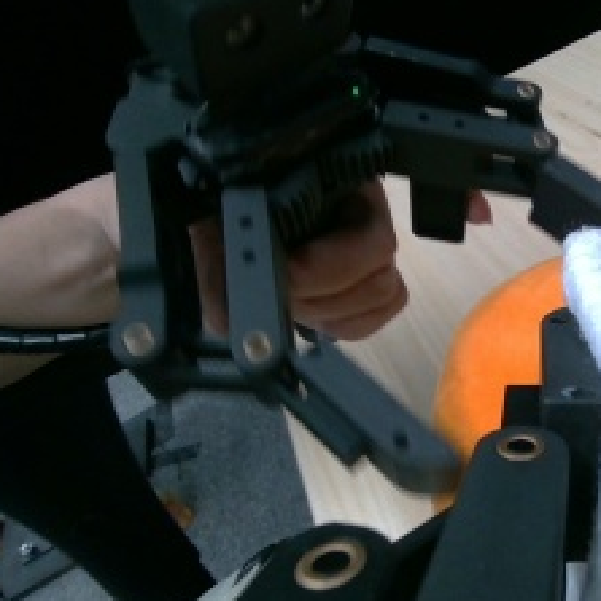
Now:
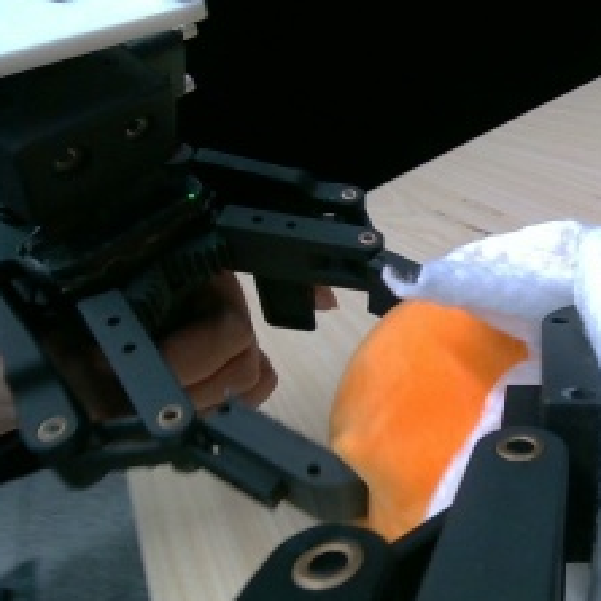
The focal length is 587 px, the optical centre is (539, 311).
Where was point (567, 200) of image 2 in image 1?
out of view
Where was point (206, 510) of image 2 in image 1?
hidden
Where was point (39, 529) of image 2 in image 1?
hidden
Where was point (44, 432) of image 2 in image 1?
moved
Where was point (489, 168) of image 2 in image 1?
out of view
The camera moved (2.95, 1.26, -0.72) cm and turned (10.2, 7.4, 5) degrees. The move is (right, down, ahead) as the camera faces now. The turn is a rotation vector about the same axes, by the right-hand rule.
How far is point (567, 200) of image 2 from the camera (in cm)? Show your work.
Same point in image 1: out of view, so can't triangulate
Estimated depth: about 44.7 cm
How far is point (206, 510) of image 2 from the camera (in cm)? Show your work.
Same point in image 1: hidden, so can't triangulate
Estimated depth: about 27.8 cm
